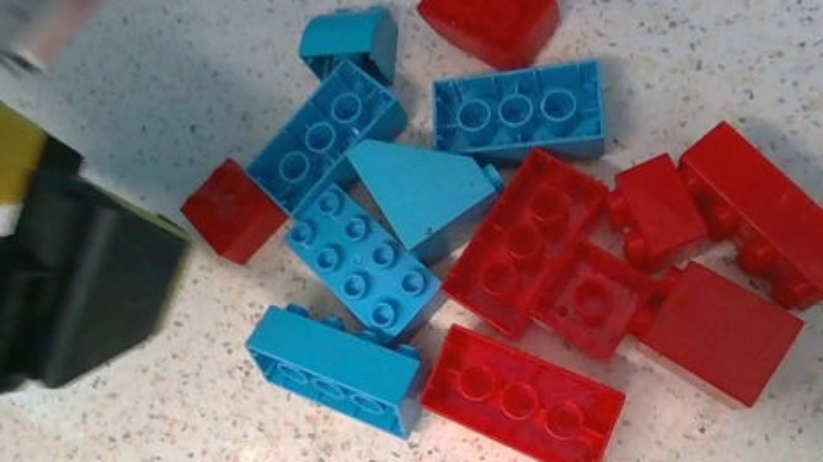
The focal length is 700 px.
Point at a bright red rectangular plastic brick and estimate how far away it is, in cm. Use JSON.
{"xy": [786, 235], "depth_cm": 21.8}
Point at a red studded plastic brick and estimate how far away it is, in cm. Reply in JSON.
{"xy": [521, 400], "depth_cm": 23.7}
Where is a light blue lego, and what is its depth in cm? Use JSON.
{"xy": [367, 381], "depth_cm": 24.2}
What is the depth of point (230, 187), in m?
0.290
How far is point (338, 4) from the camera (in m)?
0.323
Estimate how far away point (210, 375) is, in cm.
29.6
